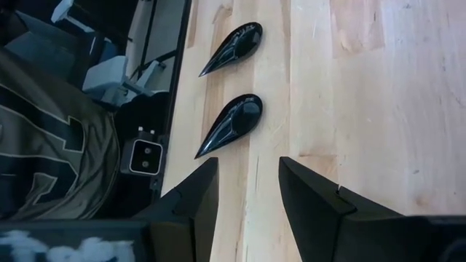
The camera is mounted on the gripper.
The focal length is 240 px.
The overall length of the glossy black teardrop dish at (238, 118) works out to 9 cm.
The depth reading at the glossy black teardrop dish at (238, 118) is 26 cm.
